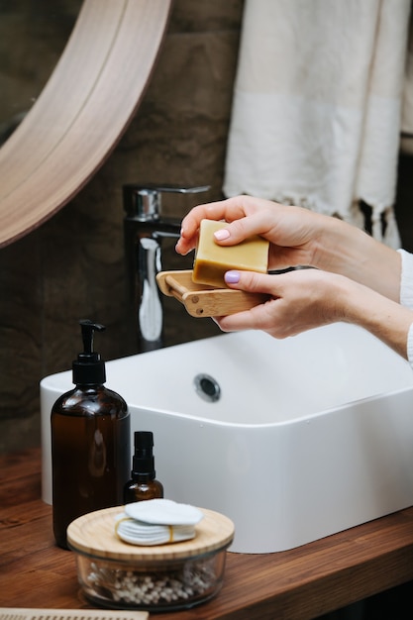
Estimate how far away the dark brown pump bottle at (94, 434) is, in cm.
128.0
